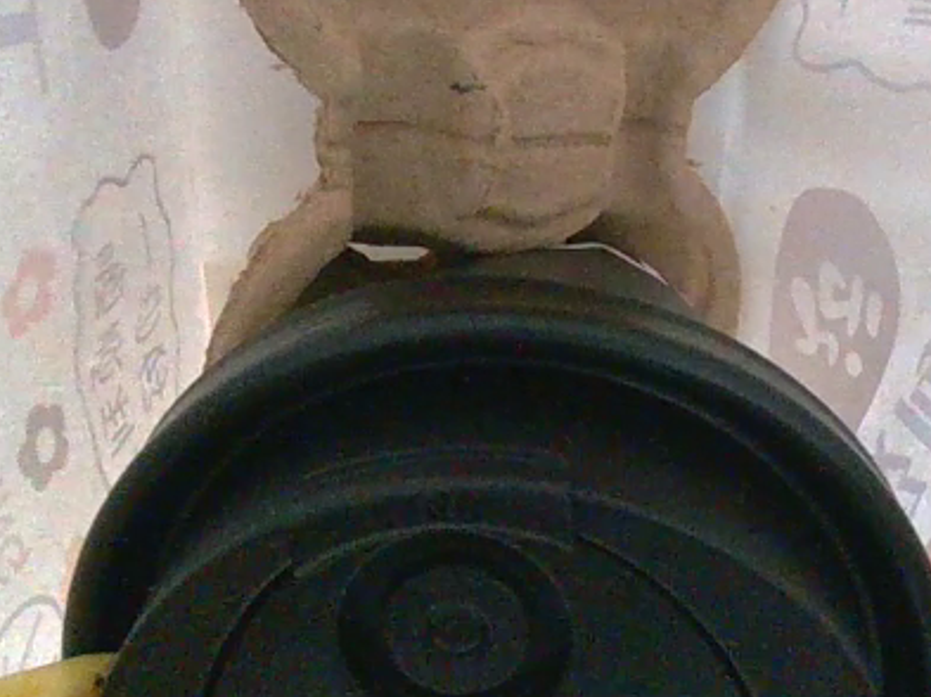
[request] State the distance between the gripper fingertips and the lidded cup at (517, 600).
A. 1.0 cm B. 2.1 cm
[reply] B
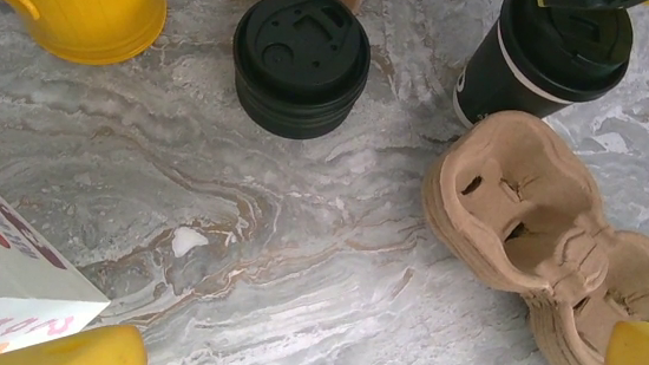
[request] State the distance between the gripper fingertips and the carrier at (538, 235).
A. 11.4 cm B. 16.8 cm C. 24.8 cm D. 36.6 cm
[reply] C
